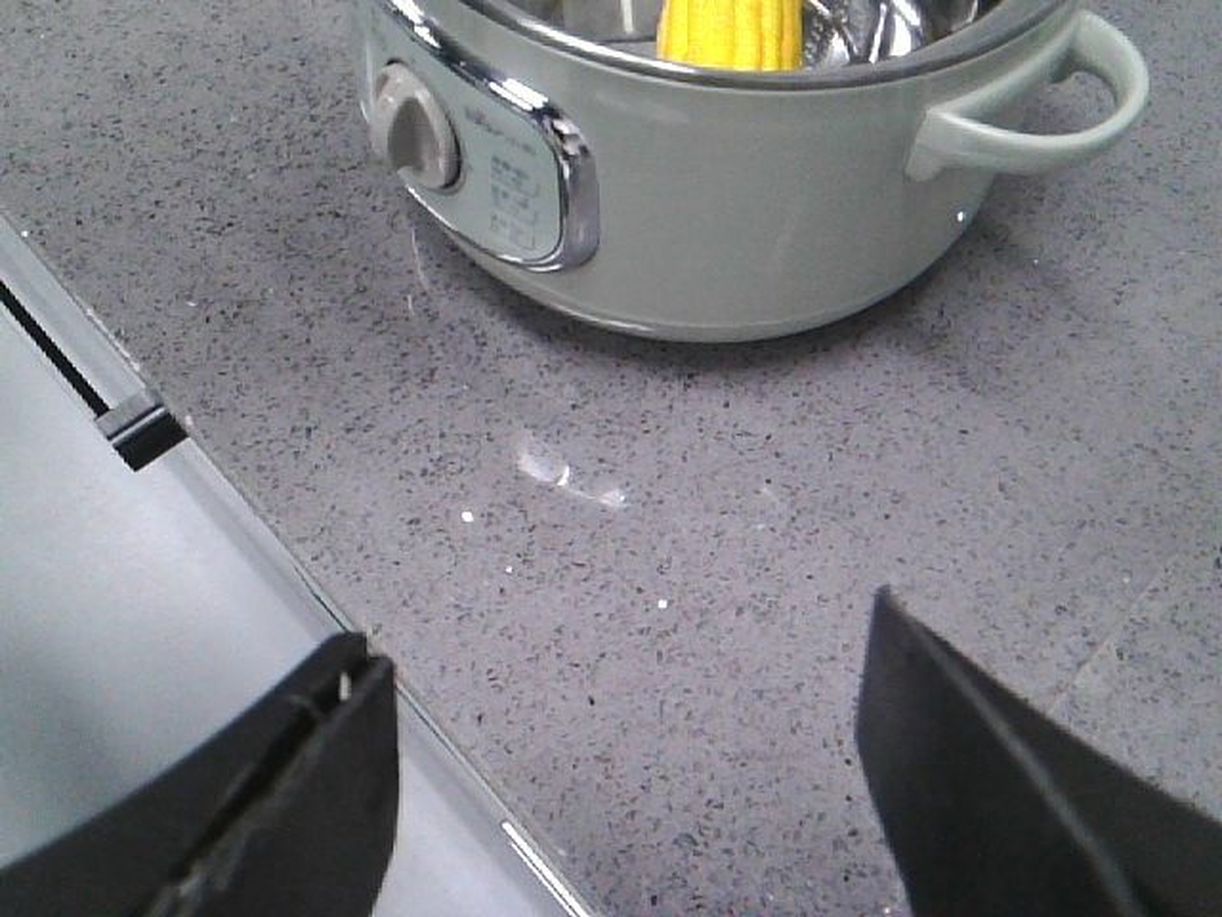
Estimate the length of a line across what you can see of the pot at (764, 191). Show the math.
Real size ≈ 19.7 cm
Edge pixels: (396, 170), (1049, 170)
Apparent size = 1049 − 396 = 653 px
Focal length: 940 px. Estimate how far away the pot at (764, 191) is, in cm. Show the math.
Depth = focal length × real size ÷ apparent size = 940 × 19.7 ÷ 653 = 28.4 cm
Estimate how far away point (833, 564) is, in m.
0.323
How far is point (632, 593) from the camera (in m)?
0.313
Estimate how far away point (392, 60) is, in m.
0.290
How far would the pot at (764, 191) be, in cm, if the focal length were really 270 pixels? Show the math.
Depth = focal length × real size ÷ apparent size = 270 × 19.7 ÷ 653 = 8.1 cm
